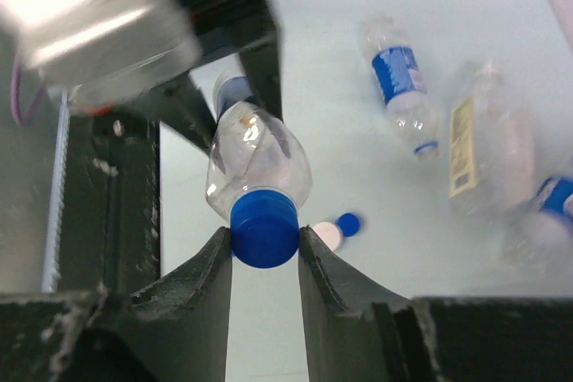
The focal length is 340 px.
- Someone faces the lens and wants the blue bottle cap at (349, 220). Starting from the blue-labelled bottle at (541, 232), which way should they reach, their right or left?
- right
- If you cut the photo vertically between the blue bottle cap at (349, 220) and the blue-labelled bottle at (541, 232), would the blue-labelled bottle at (541, 232) be on the left-hand piece?
- no
